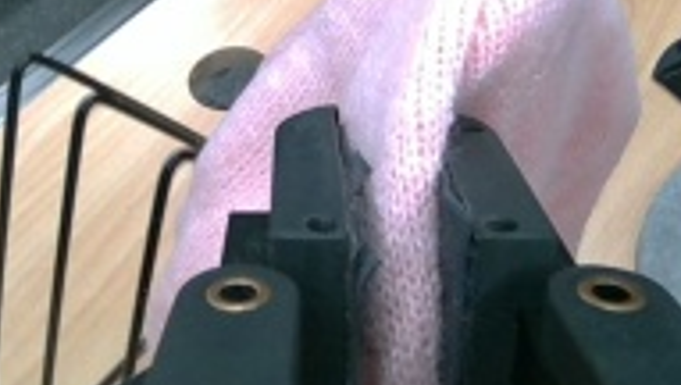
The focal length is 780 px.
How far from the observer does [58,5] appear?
133.7 cm

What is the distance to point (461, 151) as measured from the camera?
0.308 ft

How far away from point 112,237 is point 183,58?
4.85 inches

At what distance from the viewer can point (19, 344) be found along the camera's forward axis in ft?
1.138

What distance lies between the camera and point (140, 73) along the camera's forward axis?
440mm

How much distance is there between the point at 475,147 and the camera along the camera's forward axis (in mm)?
95

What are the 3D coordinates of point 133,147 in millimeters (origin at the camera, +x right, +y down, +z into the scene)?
(-111, -24, 409)

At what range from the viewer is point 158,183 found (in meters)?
0.375

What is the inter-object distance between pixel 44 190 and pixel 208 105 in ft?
0.322

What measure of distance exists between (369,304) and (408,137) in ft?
0.066

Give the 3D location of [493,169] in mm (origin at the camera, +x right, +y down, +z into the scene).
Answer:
(17, -3, 90)

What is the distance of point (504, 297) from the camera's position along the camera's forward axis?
3.14 inches

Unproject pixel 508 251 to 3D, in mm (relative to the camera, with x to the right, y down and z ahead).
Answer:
(16, 6, 78)

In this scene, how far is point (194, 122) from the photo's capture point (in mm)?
419

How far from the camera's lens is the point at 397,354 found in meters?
0.087
